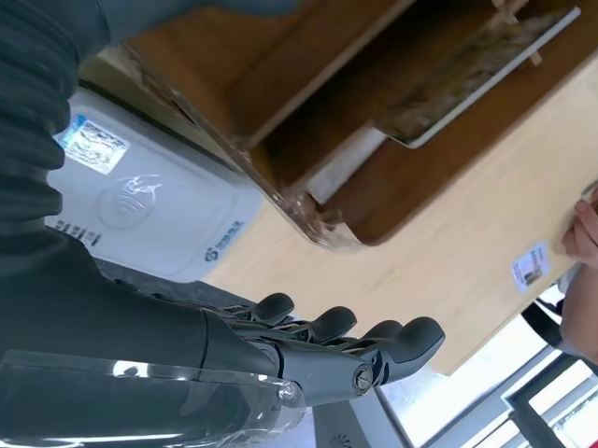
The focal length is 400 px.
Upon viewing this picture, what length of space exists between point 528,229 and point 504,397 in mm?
3187

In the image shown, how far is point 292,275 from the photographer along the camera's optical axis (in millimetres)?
352

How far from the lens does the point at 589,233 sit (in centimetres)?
45.6

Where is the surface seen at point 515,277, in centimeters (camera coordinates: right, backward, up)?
(28.5, -50.5, -7.1)

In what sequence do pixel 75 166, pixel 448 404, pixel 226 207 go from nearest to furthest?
pixel 75 166 → pixel 226 207 → pixel 448 404

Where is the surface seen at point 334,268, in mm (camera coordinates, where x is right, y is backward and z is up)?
(33, -366, -41)

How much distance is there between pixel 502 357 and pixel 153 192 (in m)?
3.078

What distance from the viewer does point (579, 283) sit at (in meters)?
0.581

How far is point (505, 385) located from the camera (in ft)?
9.816

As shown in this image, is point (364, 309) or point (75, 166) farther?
point (364, 309)

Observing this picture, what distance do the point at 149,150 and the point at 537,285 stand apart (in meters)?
0.542

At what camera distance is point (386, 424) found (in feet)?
4.383

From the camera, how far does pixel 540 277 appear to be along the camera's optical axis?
533 millimetres

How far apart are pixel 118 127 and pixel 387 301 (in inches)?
12.41

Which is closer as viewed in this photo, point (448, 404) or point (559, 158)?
point (559, 158)

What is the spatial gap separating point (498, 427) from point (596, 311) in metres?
3.189

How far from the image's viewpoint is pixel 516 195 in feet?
1.332

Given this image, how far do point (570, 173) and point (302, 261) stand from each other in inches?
12.53

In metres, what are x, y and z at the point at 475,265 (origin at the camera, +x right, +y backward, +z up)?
(0.205, -0.452, -0.049)

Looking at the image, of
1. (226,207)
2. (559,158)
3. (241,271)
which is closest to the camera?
(226,207)

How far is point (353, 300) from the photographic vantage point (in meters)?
0.402

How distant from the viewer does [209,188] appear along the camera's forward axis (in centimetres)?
24.2

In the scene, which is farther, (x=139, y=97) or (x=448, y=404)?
(x=448, y=404)
